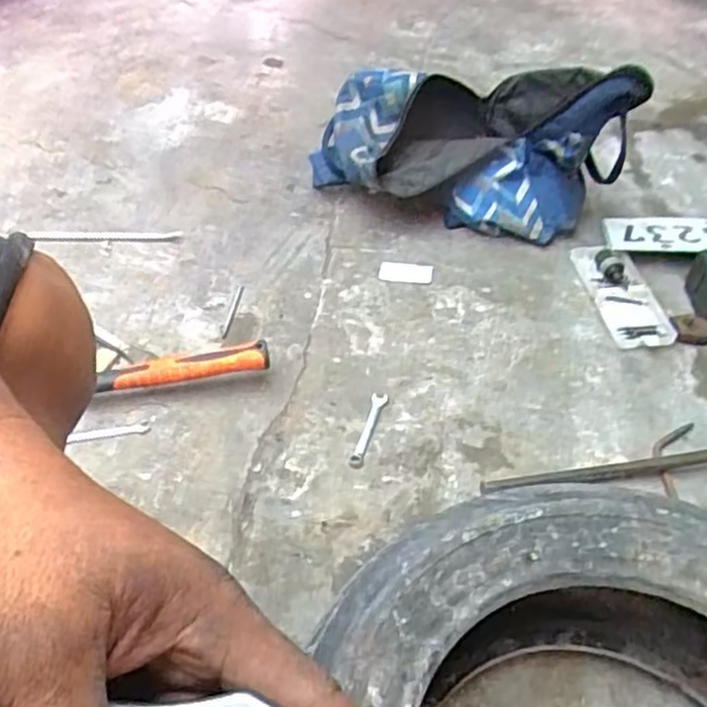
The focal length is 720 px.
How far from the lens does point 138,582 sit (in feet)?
0.720

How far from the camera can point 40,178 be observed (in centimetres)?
130.5

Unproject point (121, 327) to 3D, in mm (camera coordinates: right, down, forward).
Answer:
(-339, -38, 1046)

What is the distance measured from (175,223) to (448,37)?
155.6 centimetres

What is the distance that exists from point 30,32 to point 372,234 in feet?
3.714

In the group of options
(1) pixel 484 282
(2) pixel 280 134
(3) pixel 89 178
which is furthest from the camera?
(2) pixel 280 134

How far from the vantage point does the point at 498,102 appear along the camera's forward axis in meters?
1.373

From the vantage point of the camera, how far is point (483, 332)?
1090 mm

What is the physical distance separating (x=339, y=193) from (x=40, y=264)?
0.963 meters

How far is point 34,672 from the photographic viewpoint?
19.5cm

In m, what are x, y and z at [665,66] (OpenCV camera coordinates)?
(0.882, -0.809, 2.026)

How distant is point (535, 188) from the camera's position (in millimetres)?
1270

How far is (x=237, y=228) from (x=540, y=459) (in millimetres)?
643

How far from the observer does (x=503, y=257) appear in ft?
4.077

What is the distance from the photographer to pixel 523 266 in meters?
1.232

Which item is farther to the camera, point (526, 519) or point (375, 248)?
point (375, 248)

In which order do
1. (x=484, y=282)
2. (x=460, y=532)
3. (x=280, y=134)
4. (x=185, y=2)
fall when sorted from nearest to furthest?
(x=460, y=532), (x=484, y=282), (x=280, y=134), (x=185, y=2)

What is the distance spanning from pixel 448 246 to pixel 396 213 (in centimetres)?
11.8

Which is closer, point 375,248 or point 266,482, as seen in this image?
point 266,482

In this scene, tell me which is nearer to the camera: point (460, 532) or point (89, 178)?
point (460, 532)

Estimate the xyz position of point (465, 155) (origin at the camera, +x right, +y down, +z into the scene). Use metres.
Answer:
(0.196, -0.345, 1.254)

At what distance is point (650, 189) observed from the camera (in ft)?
4.843

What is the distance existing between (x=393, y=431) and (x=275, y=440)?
153 mm
